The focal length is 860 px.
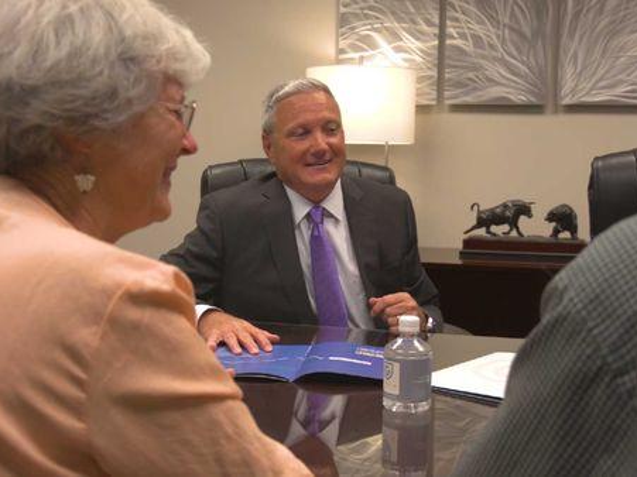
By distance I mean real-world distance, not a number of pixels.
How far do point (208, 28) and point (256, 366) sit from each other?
9.56ft

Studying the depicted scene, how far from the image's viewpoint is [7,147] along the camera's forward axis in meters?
1.07

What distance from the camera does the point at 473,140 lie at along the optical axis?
3946 millimetres

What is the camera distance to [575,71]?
376 centimetres

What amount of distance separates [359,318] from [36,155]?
1.48m

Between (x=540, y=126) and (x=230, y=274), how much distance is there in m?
1.96

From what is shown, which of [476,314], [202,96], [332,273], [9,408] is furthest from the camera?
[202,96]

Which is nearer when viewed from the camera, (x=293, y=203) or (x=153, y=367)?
(x=153, y=367)

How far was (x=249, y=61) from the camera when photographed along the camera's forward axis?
166 inches

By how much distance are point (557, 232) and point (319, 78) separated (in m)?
1.15

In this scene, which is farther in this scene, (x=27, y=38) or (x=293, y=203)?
(x=293, y=203)

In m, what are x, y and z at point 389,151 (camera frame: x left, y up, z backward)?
(-0.33, 0.41, -4.03)

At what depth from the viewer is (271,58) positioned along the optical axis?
419 centimetres

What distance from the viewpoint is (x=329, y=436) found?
1330mm

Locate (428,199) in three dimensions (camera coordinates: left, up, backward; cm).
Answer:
(-52, 18, -402)

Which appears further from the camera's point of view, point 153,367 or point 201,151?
point 201,151

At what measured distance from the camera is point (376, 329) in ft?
7.71

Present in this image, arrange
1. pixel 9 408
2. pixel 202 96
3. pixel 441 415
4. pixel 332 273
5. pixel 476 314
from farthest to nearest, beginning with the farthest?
pixel 202 96 → pixel 476 314 → pixel 332 273 → pixel 441 415 → pixel 9 408

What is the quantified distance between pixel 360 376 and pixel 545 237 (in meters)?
2.04

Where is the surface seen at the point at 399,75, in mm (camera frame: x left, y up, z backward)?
(-330, 669, -3524)

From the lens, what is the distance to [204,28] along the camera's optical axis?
428cm

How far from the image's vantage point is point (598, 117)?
149 inches

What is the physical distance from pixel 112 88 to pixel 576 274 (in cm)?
62
